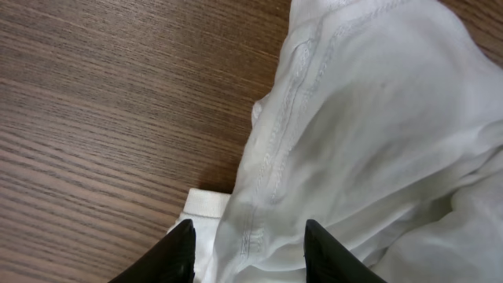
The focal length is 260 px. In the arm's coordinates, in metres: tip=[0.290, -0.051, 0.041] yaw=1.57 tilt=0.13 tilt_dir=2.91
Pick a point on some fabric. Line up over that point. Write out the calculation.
Fabric: at (372, 156)
Where the gripper would land: (247, 180)
Offset right in the picture ~ 0.068 m
Offset up in the picture ~ 0.011 m
Picture right, in the arm's axes = (cos(yaw), sin(yaw)) = (cos(1.57), sin(1.57)) = (0.001, 1.000)
Picture up, in the arm's axes = (-sin(yaw), cos(yaw)) = (-1.000, 0.001)
Move = offset right * picture right + offset up * picture up = 0.068 * (0.001, 1.000) + 0.011 * (-1.000, 0.001) = (-0.011, 0.068) m
New position = tip + move = (0.290, -0.051) + (-0.011, 0.068) = (0.279, 0.017) m
Length of the move = sqrt((-0.011)**2 + 0.068**2) = 0.069 m
Already lined up (within 0.02 m)? 0.069 >= 0.02, so no
